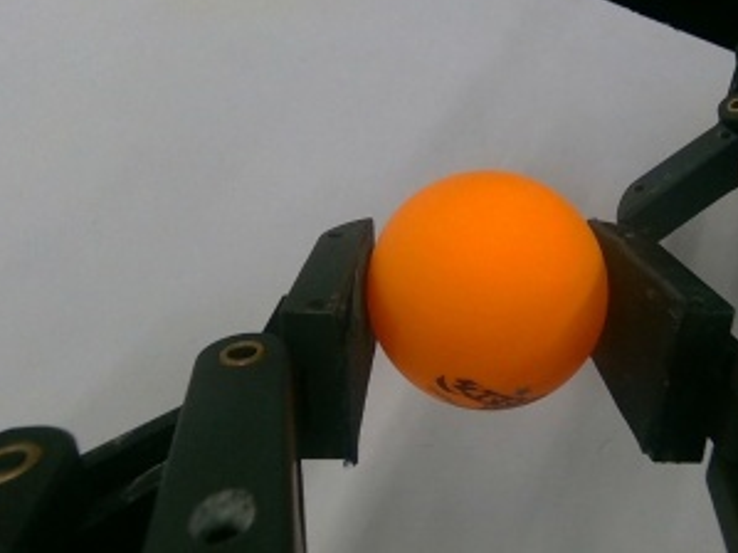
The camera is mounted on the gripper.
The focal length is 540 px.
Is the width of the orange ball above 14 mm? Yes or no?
yes
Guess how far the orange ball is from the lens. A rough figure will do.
That's 68 mm.
